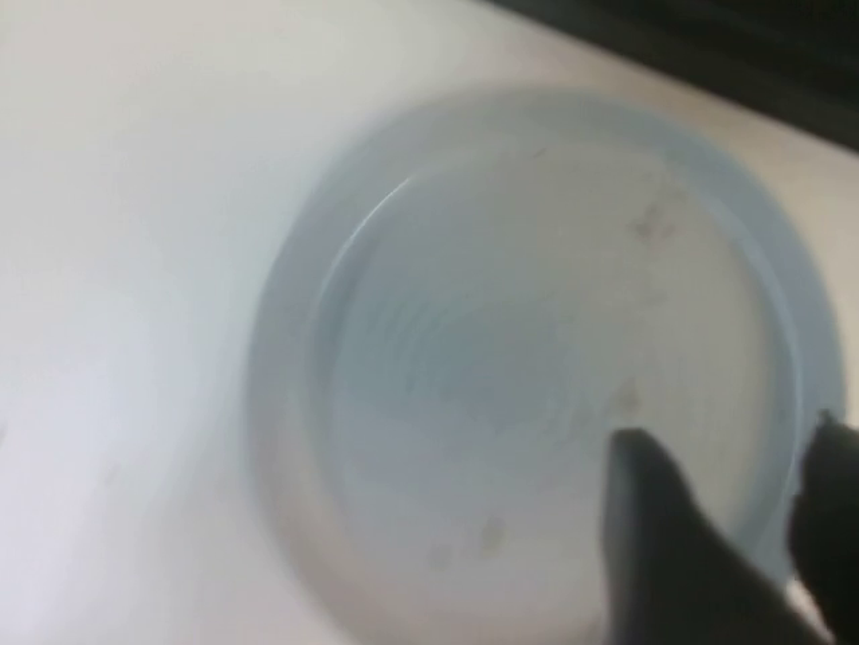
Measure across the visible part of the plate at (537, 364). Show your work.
Physical span ~ 19.6 cm
Edges: (248, 366), (842, 366)
Apparent span = 842 - 248 = 594 px
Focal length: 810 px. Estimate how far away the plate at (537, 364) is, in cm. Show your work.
Distance from the camera = focal length * physical span / apparent span = 810 * 19.6 / 594 = 26.7 cm
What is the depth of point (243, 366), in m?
0.306
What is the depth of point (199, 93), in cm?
34.2
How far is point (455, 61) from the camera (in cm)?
28.4
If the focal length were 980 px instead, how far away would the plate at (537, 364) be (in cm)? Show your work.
Distance from the camera = focal length * physical span / apparent span = 980 * 19.6 / 594 = 32.3 cm
